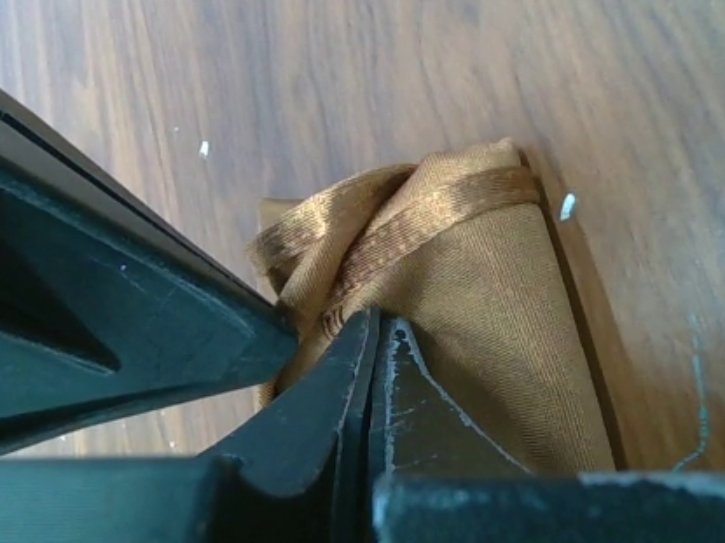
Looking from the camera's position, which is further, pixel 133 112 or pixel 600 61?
pixel 133 112

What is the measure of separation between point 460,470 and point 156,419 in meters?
0.208

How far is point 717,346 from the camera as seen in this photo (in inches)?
4.58

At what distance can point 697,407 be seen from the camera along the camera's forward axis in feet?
0.391

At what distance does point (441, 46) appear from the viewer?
16.0cm

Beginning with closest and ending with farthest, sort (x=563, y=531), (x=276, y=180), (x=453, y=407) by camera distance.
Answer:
(x=563, y=531)
(x=453, y=407)
(x=276, y=180)

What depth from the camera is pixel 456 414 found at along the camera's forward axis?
9.2 cm

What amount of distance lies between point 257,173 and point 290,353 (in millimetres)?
86

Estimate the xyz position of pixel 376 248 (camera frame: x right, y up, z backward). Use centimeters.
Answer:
(0.3, 0.5, -14.4)

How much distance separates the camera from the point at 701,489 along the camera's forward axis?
0.108 feet

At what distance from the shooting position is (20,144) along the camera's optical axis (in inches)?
4.15

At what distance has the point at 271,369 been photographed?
0.143 meters

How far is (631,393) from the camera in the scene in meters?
0.128

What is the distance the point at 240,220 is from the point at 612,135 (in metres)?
0.127

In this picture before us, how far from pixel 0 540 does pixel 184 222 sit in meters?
0.219

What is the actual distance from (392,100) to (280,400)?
0.097 meters

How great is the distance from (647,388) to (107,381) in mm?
99

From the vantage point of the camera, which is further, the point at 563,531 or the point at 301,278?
the point at 301,278

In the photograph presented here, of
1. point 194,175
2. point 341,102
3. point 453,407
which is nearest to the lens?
point 453,407

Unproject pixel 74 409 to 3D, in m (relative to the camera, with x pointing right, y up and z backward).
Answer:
(-0.051, -0.024, -0.127)

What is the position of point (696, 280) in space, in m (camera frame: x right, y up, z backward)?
(0.060, -0.002, -0.118)

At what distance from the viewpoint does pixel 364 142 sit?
179 mm

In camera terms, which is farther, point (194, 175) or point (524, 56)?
point (194, 175)
